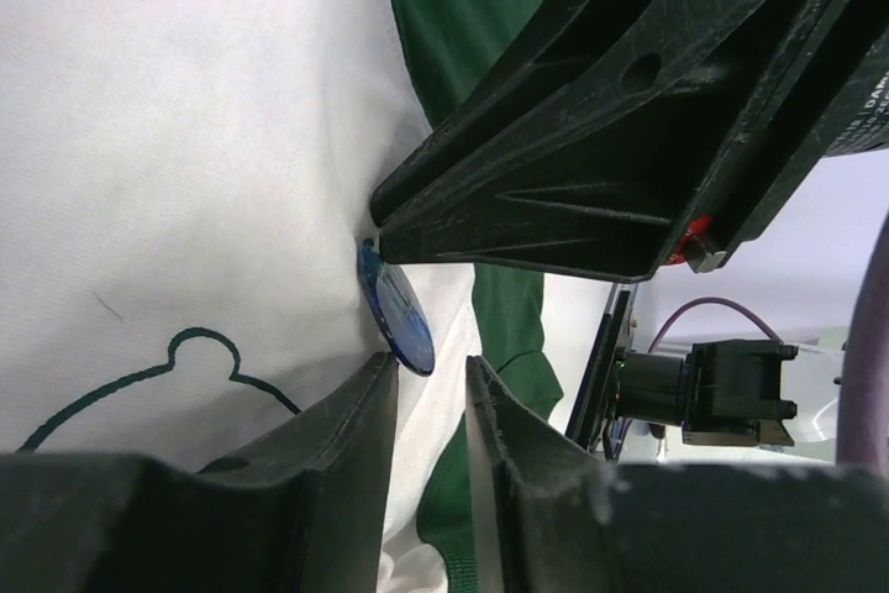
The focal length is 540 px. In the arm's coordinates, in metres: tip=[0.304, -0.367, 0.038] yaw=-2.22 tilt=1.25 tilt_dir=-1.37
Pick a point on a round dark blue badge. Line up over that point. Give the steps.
Round dark blue badge: pixel (392, 299)
Where the gripper would land: (365, 356)
Offset right in the picture ≈ 0.005 m
Offset up in the picture ≈ 0.016 m
Picture right, in the arm's axes = (cos(yaw), sin(yaw)) = (cos(-2.22), sin(-2.22)) = (-0.605, -0.797)
Picture up, in the arm's axes = (-sin(yaw), cos(yaw)) = (0.797, -0.605)
Move = offset right · picture right + offset up · picture up = 0.005 · (-0.605, -0.797) + 0.016 · (0.797, -0.605) = (0.010, -0.014) m
Target = tip + move = (0.304, -0.367) + (0.010, -0.014) = (0.314, -0.381) m
Distance to move = √(0.010² + (-0.014)²) = 0.017 m
Lined up before moving (within 0.02 m)? 0.017 < 0.02, so yes
